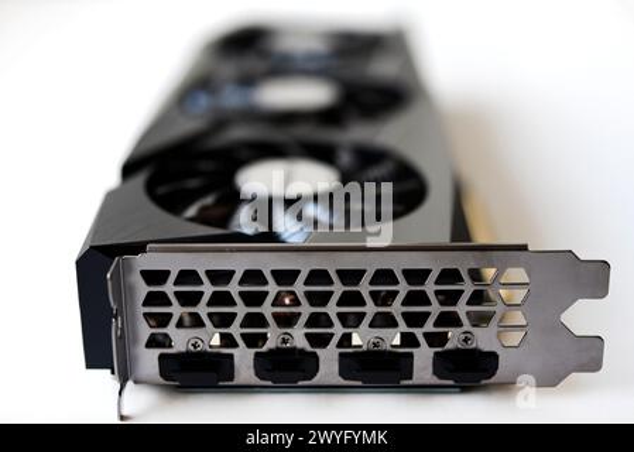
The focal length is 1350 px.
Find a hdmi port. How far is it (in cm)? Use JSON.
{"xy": [376, 366], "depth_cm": 33.4}
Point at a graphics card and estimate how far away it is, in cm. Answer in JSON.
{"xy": [314, 235], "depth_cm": 34.7}
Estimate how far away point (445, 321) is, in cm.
33.2
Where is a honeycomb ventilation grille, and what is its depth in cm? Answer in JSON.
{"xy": [332, 307], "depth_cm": 32.8}
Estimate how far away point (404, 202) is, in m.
0.385
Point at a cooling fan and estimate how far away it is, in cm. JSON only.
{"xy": [288, 160], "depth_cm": 41.8}
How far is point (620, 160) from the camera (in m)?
0.470
